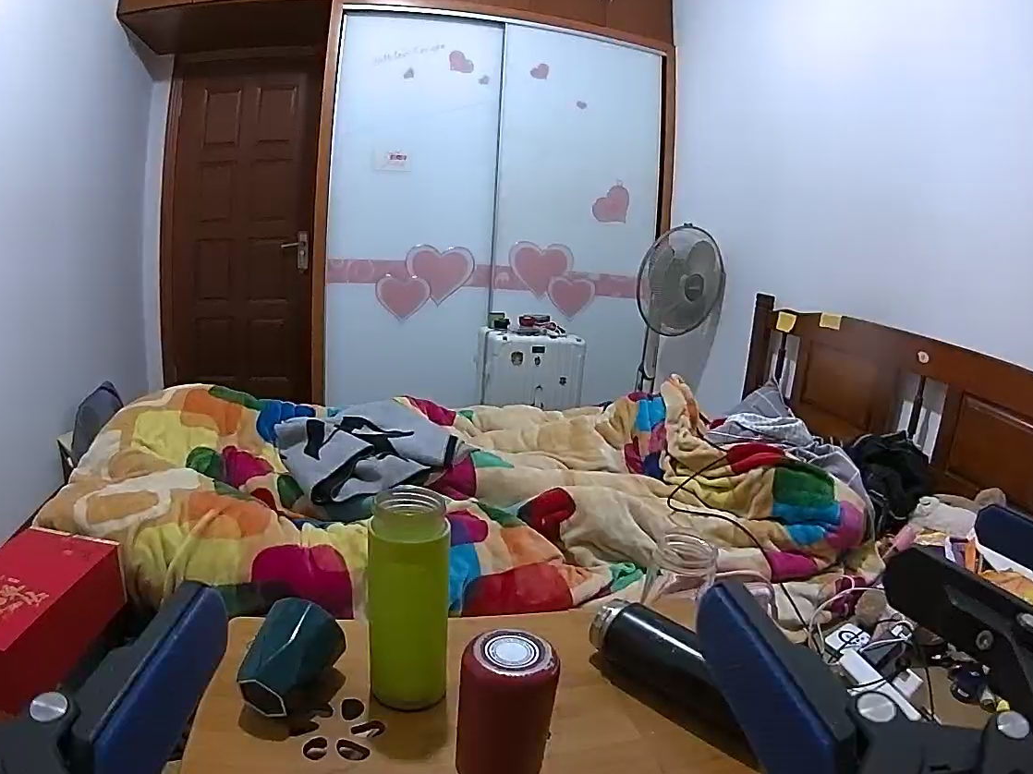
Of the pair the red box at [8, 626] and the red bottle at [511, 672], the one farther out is the red box.
